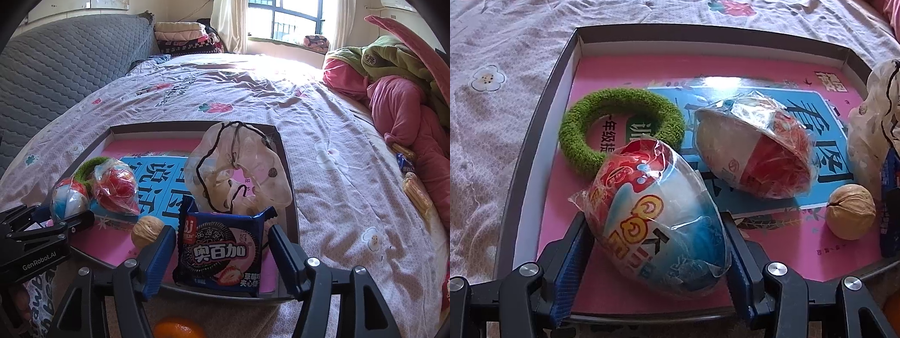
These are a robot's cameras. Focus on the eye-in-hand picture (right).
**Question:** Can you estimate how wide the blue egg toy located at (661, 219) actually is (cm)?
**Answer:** roughly 4.4 centimetres

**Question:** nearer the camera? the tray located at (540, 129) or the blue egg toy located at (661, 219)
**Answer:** the blue egg toy

